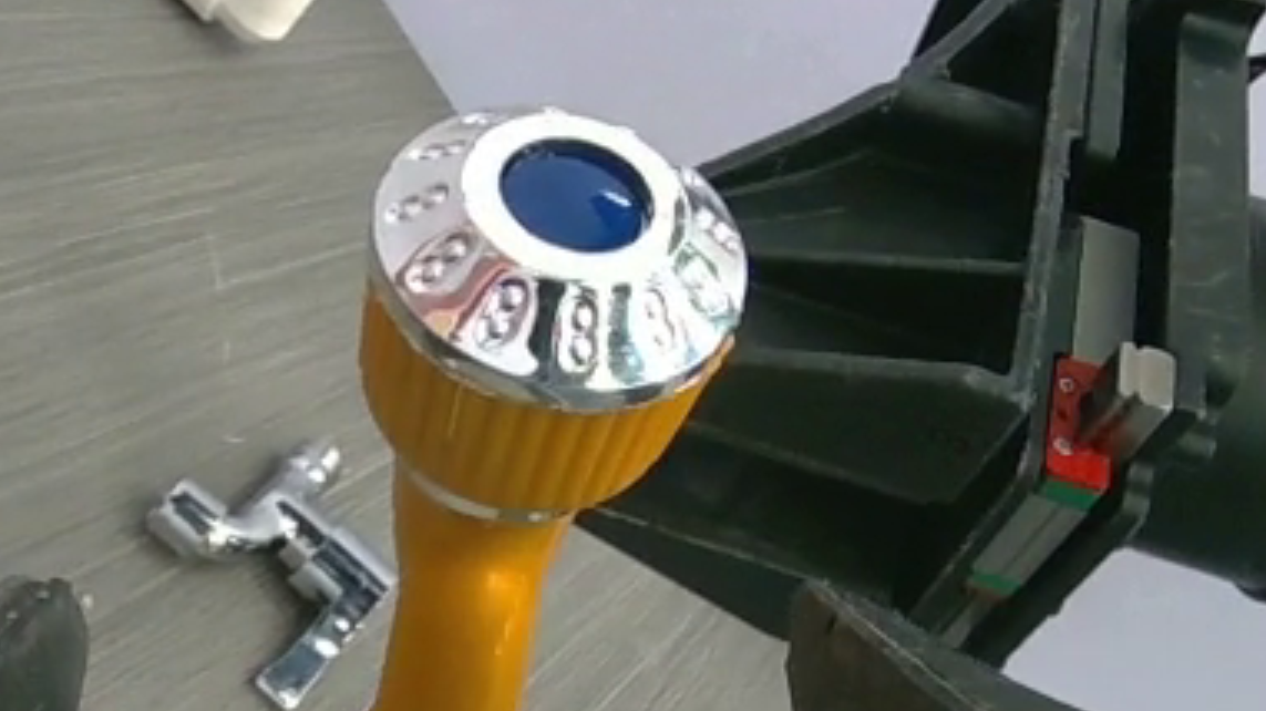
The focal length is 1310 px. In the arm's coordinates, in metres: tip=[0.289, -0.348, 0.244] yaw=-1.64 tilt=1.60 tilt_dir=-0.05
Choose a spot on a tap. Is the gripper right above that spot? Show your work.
Tap: pixel (480, 573)
Spot straight below the gripper: (435, 622)
Offset right in the image ~ 0.003 m
Offset up in the image ~ 0.006 m
Image right, in the arm's axes = (cos(yaw), sin(yaw)) = (cos(-1.64), sin(-1.64)) = (-0.069, -0.998)
Image up, in the arm's axes = (-sin(yaw), cos(yaw)) = (0.998, -0.069)
Move = offset right * image right + offset up * image up = 0.003 * (-0.069, -0.998) + 0.006 * (0.998, -0.069) = (0.006, -0.003) m
New position = tip + move = (0.289, -0.348) + (0.006, -0.003) = (0.295, -0.351) m
Length of the move = sqrt(0.006**2 + (-0.003)**2) = 0.007 m
Lined up (within 0.02 m)? 0.007 < 0.02, so yes
